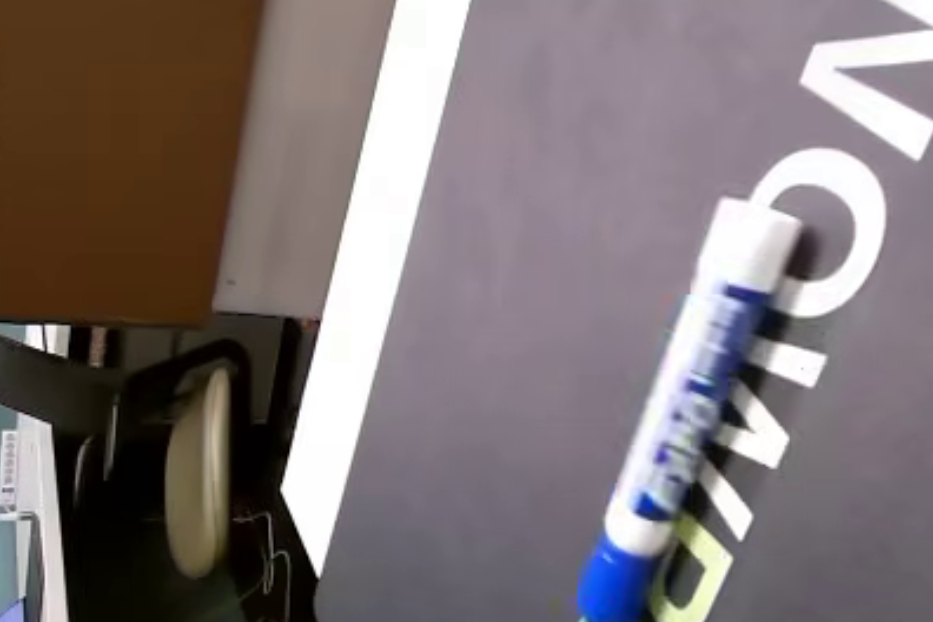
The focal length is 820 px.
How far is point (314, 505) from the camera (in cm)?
44.6
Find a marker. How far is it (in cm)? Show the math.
Position in the image: (745, 250)
Edges: (647, 405), (715, 433)
Size in pixels = sqrt((715 - 647)**2 + (433 - 405)**2) = 74 px
Real size ~ 1.8 cm
Depth = focal length * real size / size in pixels = 820 * 1.8 / 74 = 19.9 cm
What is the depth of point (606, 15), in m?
0.260
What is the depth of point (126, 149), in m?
0.688
